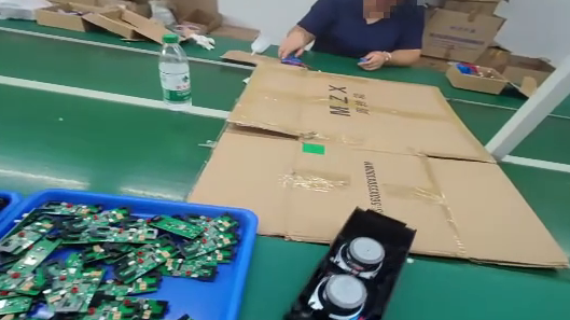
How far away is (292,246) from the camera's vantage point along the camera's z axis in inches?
20.87

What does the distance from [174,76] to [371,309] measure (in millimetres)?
697

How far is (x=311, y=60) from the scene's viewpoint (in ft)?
5.028

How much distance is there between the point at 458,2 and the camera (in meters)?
2.581

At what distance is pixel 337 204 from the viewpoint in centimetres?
61.3

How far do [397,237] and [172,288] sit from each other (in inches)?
12.33

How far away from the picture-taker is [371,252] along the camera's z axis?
469mm

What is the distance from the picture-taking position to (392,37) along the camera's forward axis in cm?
143.3

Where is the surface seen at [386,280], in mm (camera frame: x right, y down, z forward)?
(137, 214, 460)

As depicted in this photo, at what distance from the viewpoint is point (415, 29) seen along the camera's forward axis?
1393 mm

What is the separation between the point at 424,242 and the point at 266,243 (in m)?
0.255

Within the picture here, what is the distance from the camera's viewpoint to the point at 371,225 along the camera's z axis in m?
0.492

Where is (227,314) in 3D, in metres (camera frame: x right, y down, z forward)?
(-0.069, 0.245, 0.417)

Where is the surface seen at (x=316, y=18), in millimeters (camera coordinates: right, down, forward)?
(141, -831, 1490)

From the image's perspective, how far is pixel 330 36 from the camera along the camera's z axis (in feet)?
5.024
